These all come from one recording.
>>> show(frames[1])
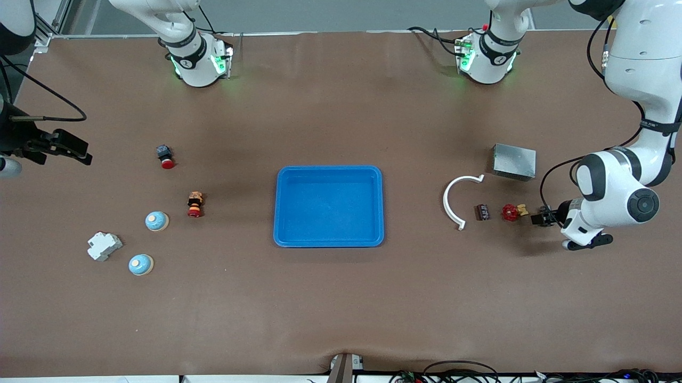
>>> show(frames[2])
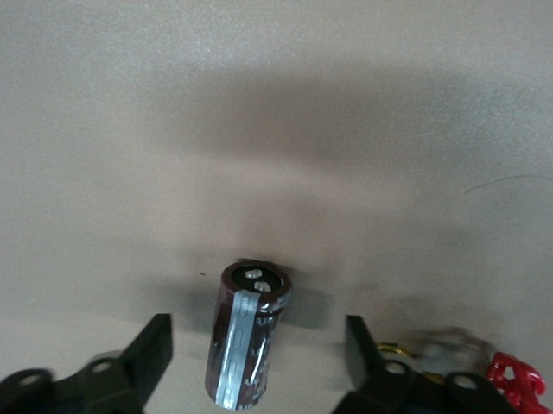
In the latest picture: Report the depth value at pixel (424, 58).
12.4 cm
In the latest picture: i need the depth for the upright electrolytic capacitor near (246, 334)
13.6 cm
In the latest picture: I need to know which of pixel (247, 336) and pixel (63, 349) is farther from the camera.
pixel (63, 349)
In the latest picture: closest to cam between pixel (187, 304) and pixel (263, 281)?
pixel (263, 281)
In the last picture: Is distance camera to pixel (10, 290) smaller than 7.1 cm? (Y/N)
N
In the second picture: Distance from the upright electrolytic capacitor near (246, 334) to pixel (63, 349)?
11.5 cm
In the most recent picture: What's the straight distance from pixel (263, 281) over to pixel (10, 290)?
13.2 cm
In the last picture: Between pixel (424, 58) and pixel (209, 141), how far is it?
8.9 cm
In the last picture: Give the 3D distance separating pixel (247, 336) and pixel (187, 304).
4.5 cm
